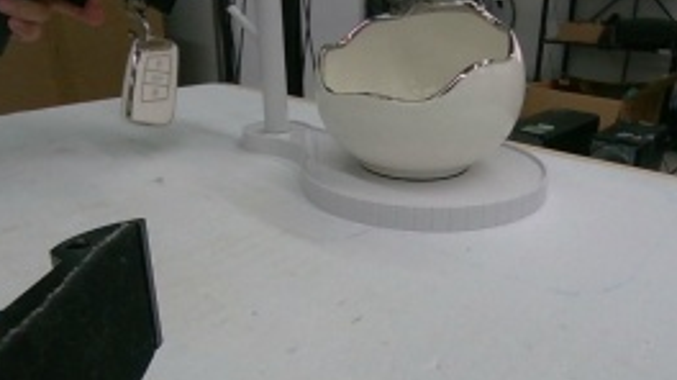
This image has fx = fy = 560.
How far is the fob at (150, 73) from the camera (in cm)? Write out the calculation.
Real size ≈ 5.9 cm
Edge pixels: (145, 121), (155, 39)
Size in pixels = √((155 − 145)² + (121 − 39)²) = 83 px
Depth = focal length × real size / size in pixels = 560 × 5.9 / 83 = 39.8 cm
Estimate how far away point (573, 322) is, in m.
0.233
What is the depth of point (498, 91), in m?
0.315
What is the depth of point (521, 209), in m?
0.329
